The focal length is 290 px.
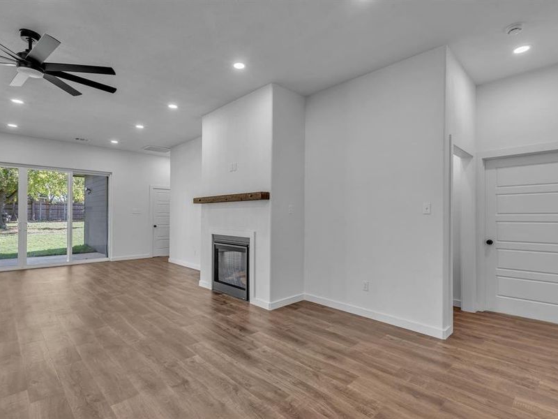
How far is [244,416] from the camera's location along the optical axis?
5.87 ft

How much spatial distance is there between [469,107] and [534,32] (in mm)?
950

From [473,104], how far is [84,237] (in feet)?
27.6

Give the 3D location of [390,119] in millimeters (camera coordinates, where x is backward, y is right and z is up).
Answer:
(-3407, 1302, 1060)

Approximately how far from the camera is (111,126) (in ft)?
18.9

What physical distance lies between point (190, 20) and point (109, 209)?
20.5ft

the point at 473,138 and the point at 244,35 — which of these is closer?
the point at 244,35

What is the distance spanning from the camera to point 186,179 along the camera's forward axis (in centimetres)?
685

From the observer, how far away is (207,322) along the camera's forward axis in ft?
10.9

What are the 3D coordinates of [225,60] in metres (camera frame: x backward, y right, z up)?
(-3.32, -0.62, 1.72)

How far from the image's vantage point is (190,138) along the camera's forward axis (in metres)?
6.63

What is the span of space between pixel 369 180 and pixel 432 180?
72 cm

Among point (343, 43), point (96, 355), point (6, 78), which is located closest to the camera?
point (96, 355)

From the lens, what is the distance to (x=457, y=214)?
13.1ft

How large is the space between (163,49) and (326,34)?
1.74m

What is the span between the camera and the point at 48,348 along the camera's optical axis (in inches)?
104

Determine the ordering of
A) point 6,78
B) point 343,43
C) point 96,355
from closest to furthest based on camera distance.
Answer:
1. point 96,355
2. point 343,43
3. point 6,78

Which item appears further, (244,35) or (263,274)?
(263,274)

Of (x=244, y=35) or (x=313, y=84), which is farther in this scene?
(x=313, y=84)

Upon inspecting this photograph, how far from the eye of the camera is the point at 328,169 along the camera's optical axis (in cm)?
400

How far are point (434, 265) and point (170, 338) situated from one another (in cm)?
281

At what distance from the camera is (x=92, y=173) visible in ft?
23.9

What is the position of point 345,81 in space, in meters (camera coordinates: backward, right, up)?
(-3.84, 0.88, 1.70)
